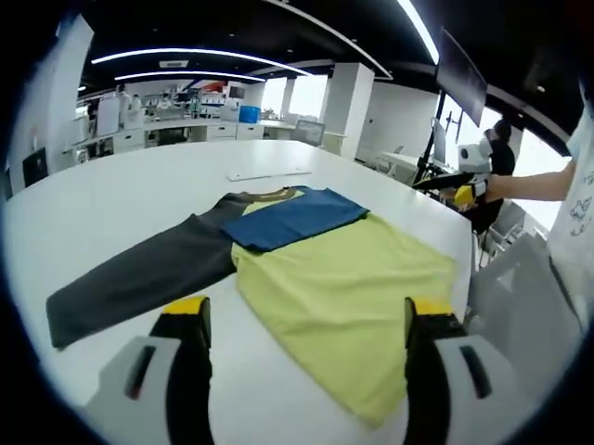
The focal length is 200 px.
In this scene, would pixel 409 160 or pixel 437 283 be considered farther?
pixel 409 160

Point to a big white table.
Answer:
(111, 199)

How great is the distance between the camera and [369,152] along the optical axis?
196.06 inches

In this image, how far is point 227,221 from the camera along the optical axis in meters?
0.308

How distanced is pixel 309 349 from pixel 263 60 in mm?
6038

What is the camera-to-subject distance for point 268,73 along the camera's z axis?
18.654 ft

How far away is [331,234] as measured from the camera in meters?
0.346

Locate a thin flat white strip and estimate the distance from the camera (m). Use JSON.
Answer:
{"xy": [267, 172], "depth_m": 0.579}

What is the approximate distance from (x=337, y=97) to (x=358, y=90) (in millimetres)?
556

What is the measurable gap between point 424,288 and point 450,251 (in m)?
0.203

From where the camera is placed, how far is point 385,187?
711 mm

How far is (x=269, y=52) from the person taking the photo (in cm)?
375.3

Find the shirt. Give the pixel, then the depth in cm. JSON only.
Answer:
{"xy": [316, 269], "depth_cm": 25.9}

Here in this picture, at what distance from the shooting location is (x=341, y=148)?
161.00 inches

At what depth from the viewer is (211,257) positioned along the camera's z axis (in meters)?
0.235

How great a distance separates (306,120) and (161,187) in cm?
278.0

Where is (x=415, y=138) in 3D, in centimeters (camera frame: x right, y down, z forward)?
(277.4, -201.1, 411.0)

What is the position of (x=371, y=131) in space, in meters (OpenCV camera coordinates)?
(1.811, -2.386, 4.799)

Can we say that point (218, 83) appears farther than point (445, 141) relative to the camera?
Yes
